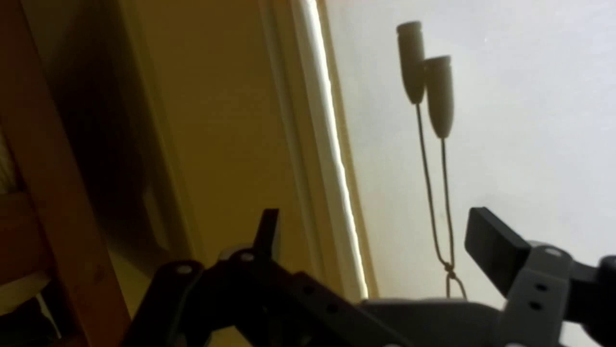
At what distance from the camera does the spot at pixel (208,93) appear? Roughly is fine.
Around 10in.
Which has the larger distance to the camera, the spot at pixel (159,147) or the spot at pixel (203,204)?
The spot at pixel (159,147).
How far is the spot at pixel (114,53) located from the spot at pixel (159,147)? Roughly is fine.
Around 5in.
